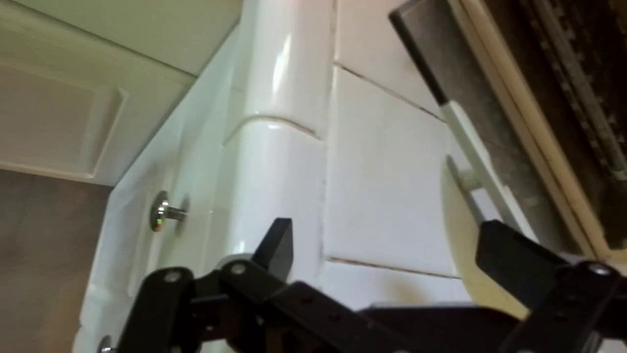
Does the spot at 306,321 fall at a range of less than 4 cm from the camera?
no
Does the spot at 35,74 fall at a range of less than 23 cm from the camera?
no
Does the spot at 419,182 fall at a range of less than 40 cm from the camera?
yes
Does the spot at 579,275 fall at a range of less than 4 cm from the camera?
no
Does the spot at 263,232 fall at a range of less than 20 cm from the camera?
yes
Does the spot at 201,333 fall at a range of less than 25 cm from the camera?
yes
